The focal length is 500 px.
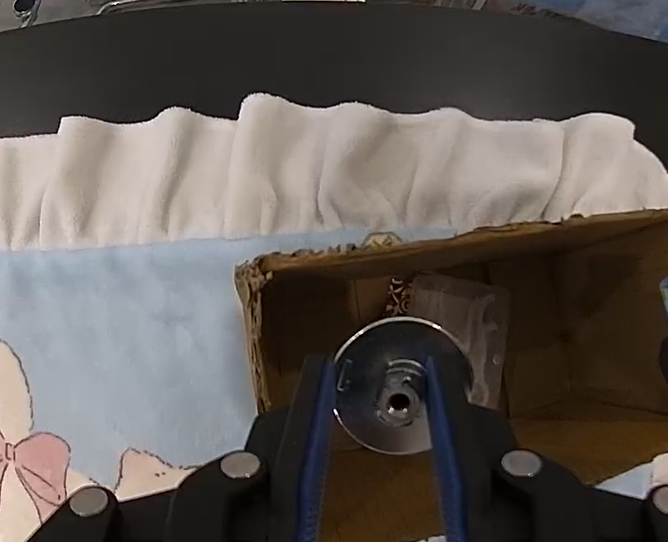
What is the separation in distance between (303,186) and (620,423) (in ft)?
0.747

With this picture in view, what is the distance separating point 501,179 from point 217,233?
18.7 centimetres

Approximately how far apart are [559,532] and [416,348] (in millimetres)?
72

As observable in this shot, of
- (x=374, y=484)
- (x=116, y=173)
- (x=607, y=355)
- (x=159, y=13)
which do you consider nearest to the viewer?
(x=374, y=484)

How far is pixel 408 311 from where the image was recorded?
29.0cm

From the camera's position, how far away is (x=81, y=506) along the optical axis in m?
0.068

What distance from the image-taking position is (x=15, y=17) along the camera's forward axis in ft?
1.967

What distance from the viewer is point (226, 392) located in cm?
28.6

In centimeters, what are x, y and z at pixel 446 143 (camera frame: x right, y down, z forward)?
(7.3, -8.3, 31.5)

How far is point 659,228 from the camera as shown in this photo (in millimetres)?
204

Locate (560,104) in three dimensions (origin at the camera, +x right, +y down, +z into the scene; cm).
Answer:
(17.3, -12.8, 34.2)

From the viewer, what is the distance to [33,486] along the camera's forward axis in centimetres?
26.5

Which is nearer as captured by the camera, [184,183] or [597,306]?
[597,306]

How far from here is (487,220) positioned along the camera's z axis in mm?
313

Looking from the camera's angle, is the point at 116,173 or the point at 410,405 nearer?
the point at 410,405

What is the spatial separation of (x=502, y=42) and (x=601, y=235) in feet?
0.652

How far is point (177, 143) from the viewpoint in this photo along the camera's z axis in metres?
0.291

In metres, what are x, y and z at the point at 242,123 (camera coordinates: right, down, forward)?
(-0.056, -0.087, 0.289)

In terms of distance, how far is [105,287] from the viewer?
0.933 feet

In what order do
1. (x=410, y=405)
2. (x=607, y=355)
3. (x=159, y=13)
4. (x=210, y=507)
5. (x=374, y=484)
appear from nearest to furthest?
(x=210, y=507)
(x=410, y=405)
(x=374, y=484)
(x=607, y=355)
(x=159, y=13)

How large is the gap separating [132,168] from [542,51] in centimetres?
31.9

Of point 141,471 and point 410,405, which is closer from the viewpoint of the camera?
point 410,405

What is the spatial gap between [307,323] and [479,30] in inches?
10.06
